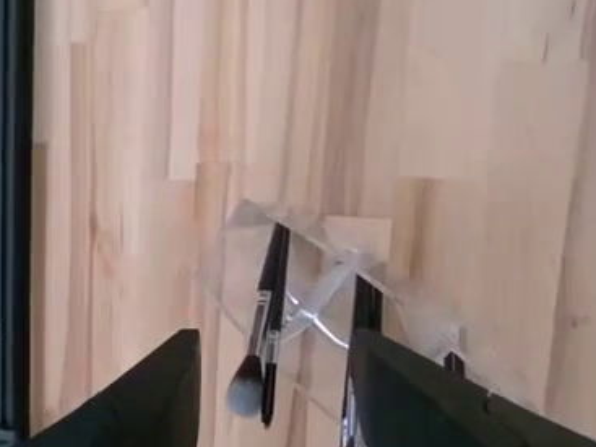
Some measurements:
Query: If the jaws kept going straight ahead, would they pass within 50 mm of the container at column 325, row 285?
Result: no
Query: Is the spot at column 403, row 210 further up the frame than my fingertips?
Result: Yes.
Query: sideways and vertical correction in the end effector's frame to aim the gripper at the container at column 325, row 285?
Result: You'd move 51 mm to the right and 75 mm down.
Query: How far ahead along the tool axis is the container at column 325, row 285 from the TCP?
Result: 223 mm more.
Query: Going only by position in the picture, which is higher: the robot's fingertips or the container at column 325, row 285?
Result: In the picture, the container at column 325, row 285 appears higher than the robot's fingertips.
